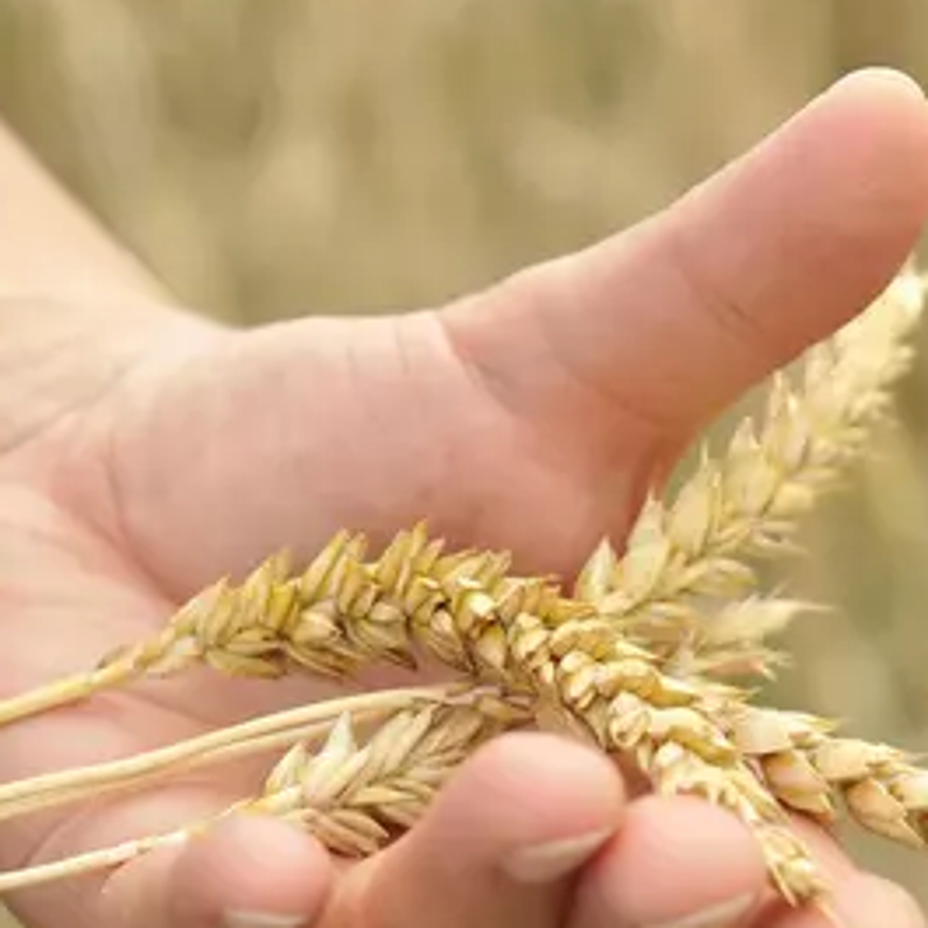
The distance between the camera and the wheat spikelet located at (488, 653) comes out to 0.466 m.
Of the golden wheat ear located at (758, 488) and the spot at (71, 456), the more distant from the viewpoint is the spot at (71, 456).
The depth of the spot at (421, 421) is 0.556 m.
From the viewpoint of this photo, the spot at (541, 467) is 0.553 m away.
In this image, the depth of the spot at (852, 334) is roughly 0.511 m.
